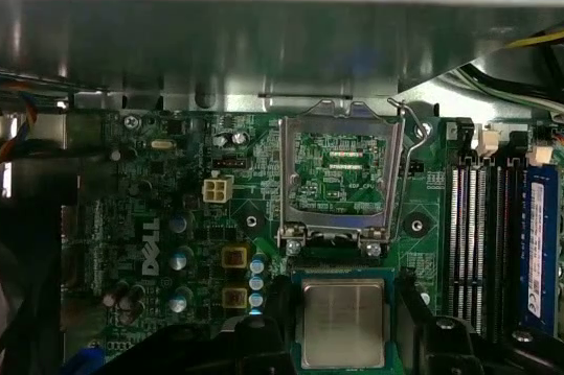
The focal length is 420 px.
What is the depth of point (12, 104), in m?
0.155
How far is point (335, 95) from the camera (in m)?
0.192
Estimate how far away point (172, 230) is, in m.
0.189
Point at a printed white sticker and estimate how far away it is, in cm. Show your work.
Location: (536, 187)
Edges: (534, 313), (537, 183)
Size in the image = sqrt((537 - 534)**2 + (313 - 183)**2) = 130 px
Real size ~ 5.3 cm
Depth = focal length * real size / size in the image = 420 * 5.3 / 130 = 17.1 cm
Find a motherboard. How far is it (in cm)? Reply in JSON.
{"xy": [206, 205], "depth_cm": 18.9}
